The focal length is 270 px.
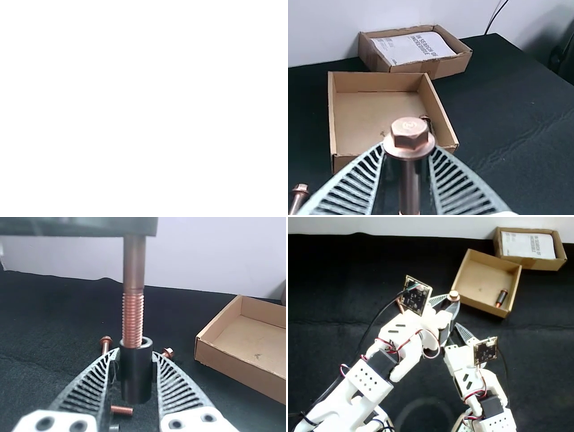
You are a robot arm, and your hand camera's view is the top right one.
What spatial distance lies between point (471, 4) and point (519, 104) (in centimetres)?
25.2

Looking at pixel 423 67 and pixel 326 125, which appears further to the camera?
pixel 423 67

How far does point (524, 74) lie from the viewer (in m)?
0.656

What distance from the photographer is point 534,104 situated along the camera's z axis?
568 millimetres

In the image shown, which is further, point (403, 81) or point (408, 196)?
point (403, 81)

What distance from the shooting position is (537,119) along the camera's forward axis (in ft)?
1.739

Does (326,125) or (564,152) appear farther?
(564,152)

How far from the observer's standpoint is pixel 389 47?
48.2 cm

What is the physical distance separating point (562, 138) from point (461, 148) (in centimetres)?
21.6

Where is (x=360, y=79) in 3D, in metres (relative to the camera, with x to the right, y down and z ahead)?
(-0.106, -0.042, 0.409)

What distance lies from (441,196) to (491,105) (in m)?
0.446

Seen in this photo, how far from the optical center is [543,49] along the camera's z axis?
3.290ft

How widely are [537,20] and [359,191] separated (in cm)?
87.9

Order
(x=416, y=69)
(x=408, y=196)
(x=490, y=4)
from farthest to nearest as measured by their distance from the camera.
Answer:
(x=490, y=4)
(x=416, y=69)
(x=408, y=196)

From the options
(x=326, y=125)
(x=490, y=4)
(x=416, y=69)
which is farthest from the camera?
(x=490, y=4)

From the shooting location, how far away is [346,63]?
487 mm

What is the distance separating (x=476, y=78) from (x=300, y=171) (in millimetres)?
387

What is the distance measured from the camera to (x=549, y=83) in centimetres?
65.6

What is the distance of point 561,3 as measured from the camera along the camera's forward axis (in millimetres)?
875

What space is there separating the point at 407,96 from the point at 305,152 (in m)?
0.179

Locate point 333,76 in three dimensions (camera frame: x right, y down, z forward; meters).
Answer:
(-0.139, -0.043, 0.389)

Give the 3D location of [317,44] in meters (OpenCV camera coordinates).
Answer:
(-0.187, -0.103, 0.447)

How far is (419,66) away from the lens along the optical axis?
464 millimetres
